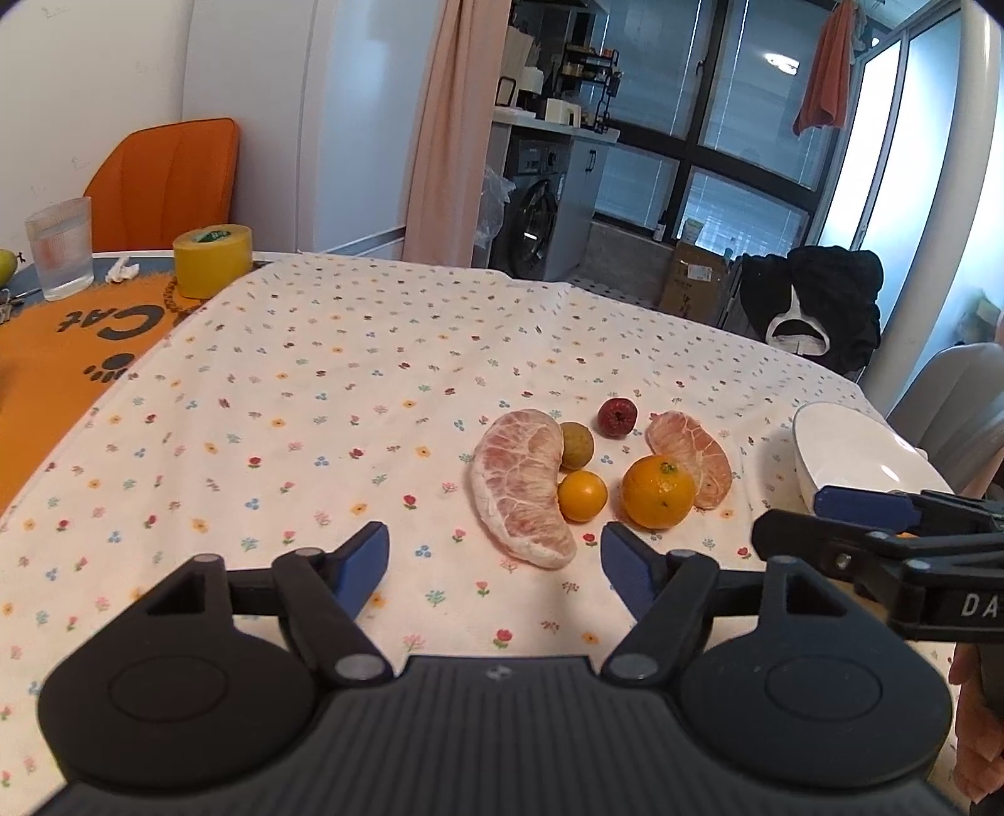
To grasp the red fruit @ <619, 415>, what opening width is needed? I'd say 2.5 cm.
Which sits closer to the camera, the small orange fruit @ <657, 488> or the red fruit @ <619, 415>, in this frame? The small orange fruit, I think.
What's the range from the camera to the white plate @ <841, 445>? Roughly 29.7 cm from the viewpoint.
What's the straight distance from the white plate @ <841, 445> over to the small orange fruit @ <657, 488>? About 21.2 cm.
